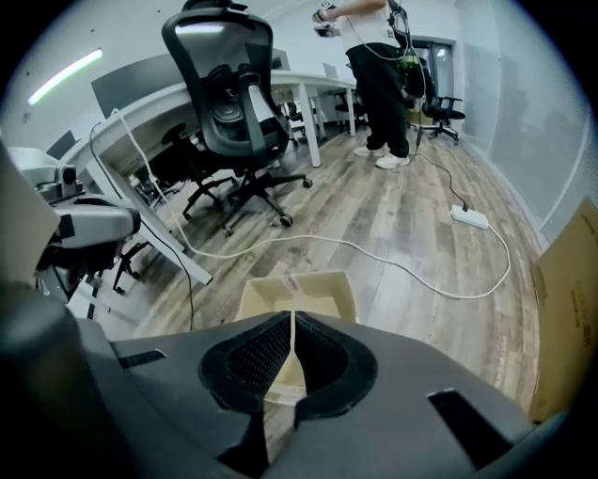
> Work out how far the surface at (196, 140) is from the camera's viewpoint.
It's about 47.1 centimetres away.
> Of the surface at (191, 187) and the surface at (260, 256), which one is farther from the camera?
The surface at (191, 187), I'd say.
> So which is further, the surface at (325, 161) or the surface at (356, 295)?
The farther one is the surface at (325, 161).
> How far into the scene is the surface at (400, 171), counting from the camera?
Roughly 84.1 centimetres.
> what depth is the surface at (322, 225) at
Close to 68.2 centimetres.
